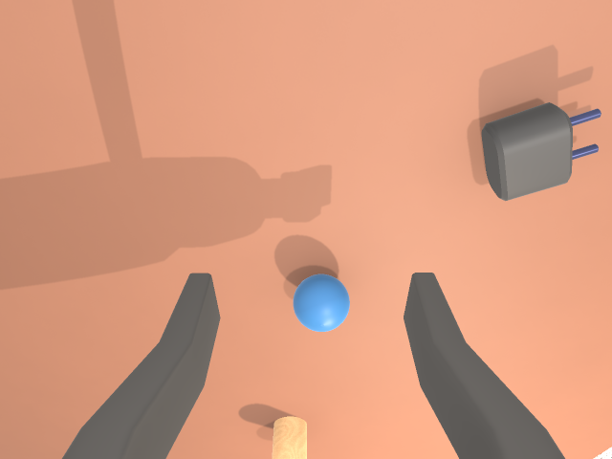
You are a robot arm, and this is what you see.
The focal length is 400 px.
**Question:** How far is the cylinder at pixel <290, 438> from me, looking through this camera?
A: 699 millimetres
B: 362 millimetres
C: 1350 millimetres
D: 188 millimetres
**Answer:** B

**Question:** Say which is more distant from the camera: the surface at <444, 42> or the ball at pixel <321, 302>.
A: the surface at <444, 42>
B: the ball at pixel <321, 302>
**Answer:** B

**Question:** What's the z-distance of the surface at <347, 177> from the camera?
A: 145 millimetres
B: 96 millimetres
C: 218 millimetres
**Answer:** C

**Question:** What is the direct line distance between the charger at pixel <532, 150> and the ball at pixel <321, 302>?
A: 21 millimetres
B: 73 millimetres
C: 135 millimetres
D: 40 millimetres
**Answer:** C

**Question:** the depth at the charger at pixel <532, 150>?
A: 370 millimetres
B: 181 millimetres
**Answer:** B

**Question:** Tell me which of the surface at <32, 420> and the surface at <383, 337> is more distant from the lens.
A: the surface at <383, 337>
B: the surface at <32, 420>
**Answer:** B

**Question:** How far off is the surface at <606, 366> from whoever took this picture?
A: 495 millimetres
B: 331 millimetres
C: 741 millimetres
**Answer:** B

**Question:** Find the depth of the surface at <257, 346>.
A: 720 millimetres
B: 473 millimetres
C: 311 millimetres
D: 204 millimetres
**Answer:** C

